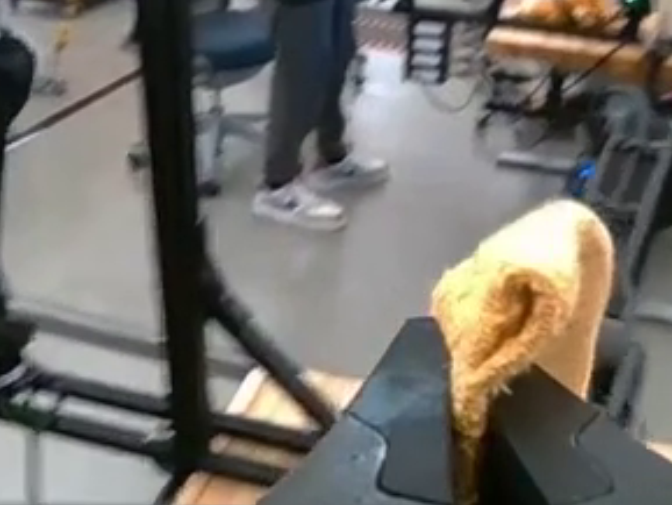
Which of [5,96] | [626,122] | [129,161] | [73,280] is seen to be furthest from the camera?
[129,161]

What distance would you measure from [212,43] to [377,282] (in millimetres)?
1003

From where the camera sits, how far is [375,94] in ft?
12.979

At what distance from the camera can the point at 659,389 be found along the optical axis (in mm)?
2024

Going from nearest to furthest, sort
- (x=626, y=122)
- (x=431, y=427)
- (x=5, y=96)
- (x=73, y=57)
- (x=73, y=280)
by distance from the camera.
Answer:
(x=431, y=427) → (x=626, y=122) → (x=5, y=96) → (x=73, y=280) → (x=73, y=57)

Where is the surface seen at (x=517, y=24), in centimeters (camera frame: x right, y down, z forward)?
(52.9, -66.5, 214.0)

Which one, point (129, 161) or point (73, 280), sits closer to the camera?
point (73, 280)

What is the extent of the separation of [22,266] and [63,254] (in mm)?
133

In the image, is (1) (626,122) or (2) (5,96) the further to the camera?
(2) (5,96)

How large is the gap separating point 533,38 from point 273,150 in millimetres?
992

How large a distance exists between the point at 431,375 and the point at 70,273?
2.425m

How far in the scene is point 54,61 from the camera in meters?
4.021

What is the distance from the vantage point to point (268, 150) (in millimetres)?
2646

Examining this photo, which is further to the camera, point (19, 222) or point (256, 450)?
point (19, 222)

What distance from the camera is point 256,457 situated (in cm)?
78.8

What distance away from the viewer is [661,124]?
0.515 meters

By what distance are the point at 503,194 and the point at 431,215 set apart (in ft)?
1.213

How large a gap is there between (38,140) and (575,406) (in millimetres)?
3436

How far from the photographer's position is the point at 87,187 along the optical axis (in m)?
2.864

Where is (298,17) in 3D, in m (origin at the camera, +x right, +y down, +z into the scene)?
(-0.113, -0.725, 2.293)

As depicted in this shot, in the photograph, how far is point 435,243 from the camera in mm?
2633

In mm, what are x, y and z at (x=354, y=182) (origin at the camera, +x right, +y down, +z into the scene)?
(77, -284, 3019)

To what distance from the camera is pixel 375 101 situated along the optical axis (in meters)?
3.851
